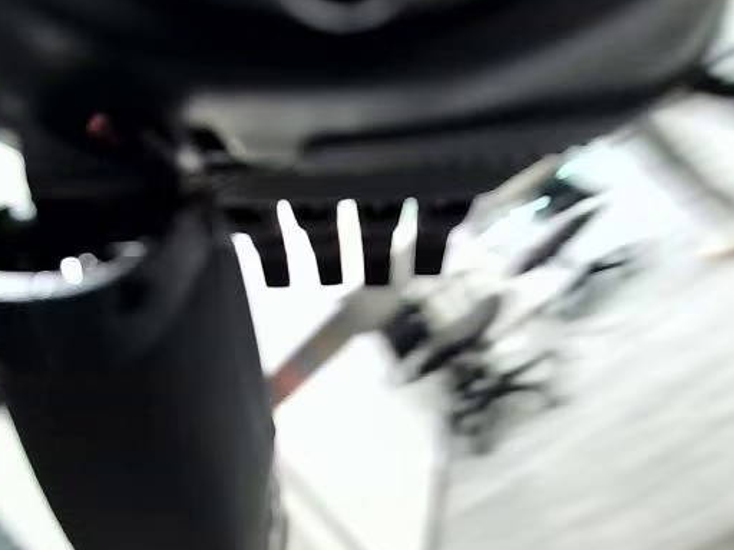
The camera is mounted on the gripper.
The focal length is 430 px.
Find the distance between the surface at <52, 364> and the camera. (Unit: inches)
2.5 inches.

Find the distance between the surface at <446, 231> and the camera. (Unit: inches)
4.3 inches.

Find the distance between the surface at <159, 354> and the camera. (Unit: inches)
2.7 inches.

Find the distance between the surface at <220, 438> and the camera. (Unit: inches)
3.2 inches.

Find the distance between the surface at <16, 80> and the camera. (Unit: inches)
1.9 inches.

Find the distance between the surface at <82, 324> and the camera. (Unit: inches)
2.4 inches.

